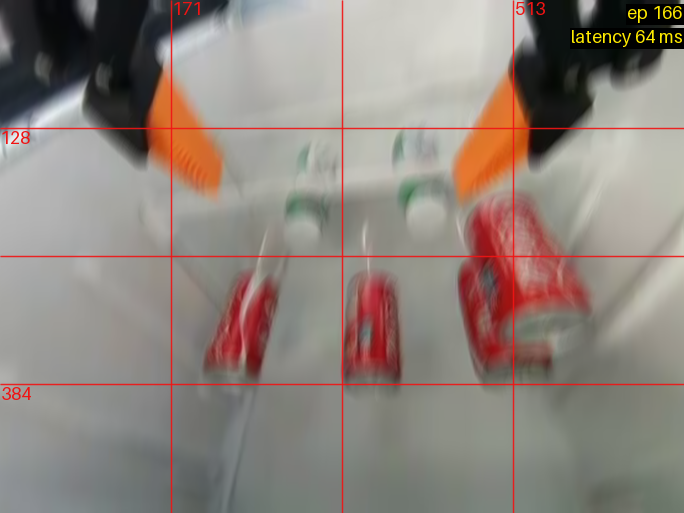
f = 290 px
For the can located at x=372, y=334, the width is 54 millimeters.
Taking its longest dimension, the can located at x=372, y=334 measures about 109 millimeters.
